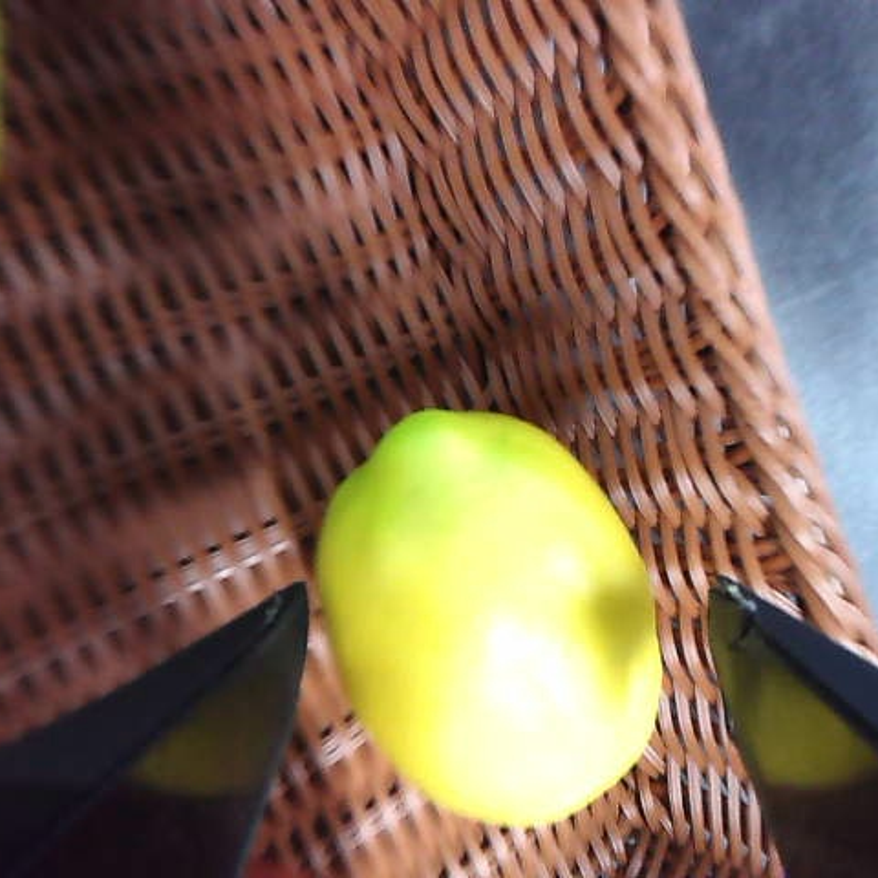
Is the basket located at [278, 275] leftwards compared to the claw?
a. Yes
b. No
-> a
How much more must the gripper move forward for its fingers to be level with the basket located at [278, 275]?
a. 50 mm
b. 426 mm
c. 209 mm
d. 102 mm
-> a
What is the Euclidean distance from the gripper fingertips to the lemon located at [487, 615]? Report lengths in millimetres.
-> 11 mm
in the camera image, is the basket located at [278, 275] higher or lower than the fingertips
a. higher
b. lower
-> a
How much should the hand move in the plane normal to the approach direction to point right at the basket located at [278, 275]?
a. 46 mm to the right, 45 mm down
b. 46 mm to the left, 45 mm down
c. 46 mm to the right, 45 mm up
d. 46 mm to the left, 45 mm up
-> d
